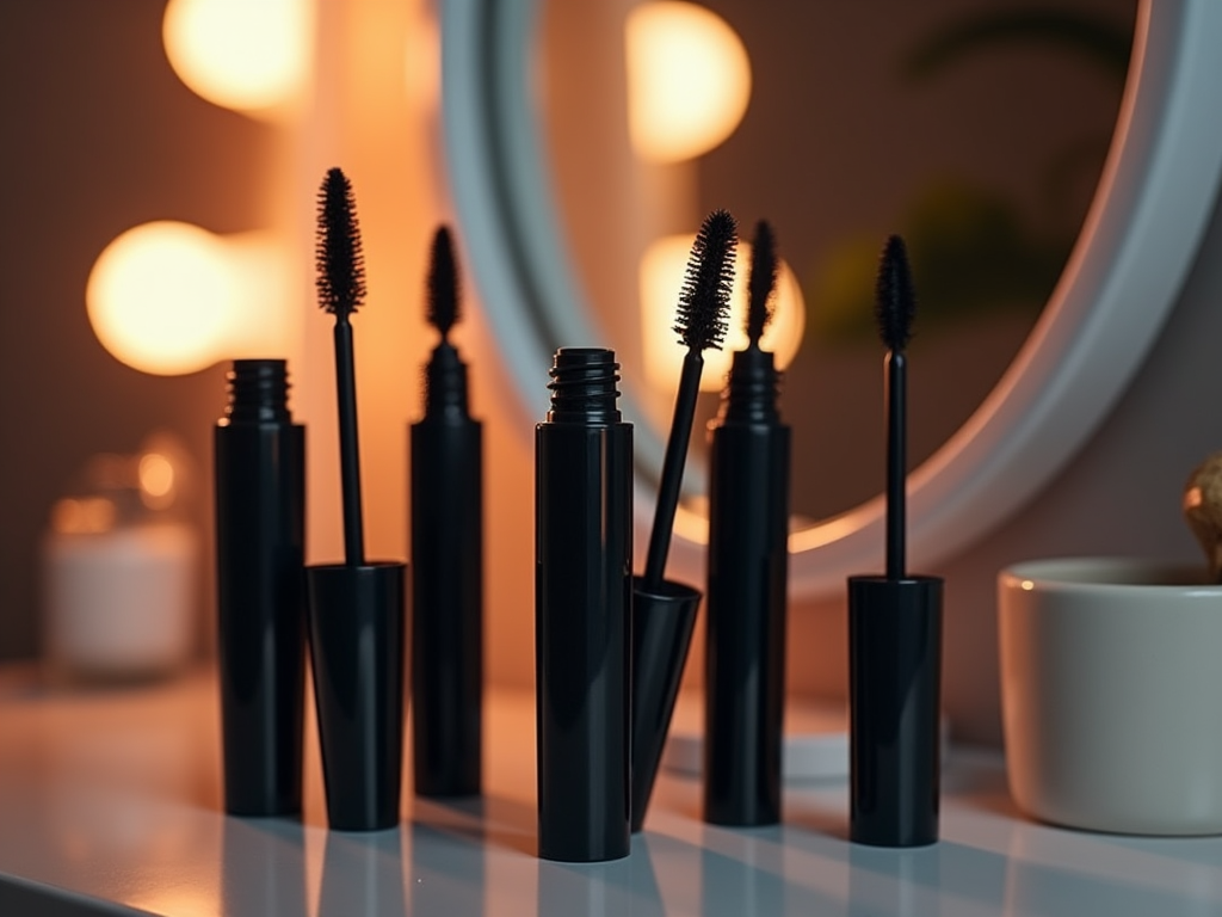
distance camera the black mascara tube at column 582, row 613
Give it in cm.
approximately 48.0 centimetres
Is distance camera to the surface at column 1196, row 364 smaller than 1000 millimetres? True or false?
true
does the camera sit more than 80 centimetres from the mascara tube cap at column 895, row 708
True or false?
false
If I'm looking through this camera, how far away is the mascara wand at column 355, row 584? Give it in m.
approximately 0.512 metres
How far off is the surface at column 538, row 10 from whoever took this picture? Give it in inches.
approximately 26.6 inches
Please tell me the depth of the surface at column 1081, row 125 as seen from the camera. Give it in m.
approximately 0.565 metres
